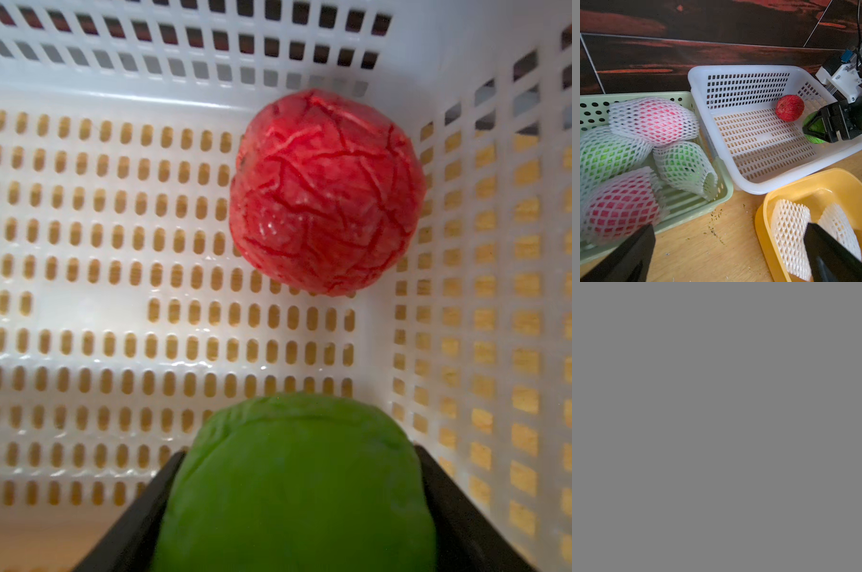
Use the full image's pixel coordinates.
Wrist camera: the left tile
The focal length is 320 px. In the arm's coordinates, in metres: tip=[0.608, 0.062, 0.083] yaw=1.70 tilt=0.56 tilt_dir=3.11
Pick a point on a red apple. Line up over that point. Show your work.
Red apple: pixel (326, 192)
Where the gripper would land: (279, 408)
Offset right in the picture ≈ 0.009 m
Offset up in the picture ≈ 0.075 m
Picture right, in the arm's axes = (cos(yaw), sin(yaw)) = (cos(1.70), sin(1.70)) = (-0.129, 0.992)
Picture up, in the arm's axes = (-sin(yaw), cos(yaw)) = (-0.992, -0.129)
Move = offset right · picture right + offset up · picture up = 0.009 · (-0.129, 0.992) + 0.075 · (-0.992, -0.129) = (-0.076, -0.001) m
Target = tip + move = (0.608, 0.062) + (-0.076, -0.001) = (0.532, 0.061) m
Distance to move = √((-0.076)² + (-0.001)²) = 0.076 m
Lined up already (within 0.02 m)? 0.076 ≥ 0.02, so no
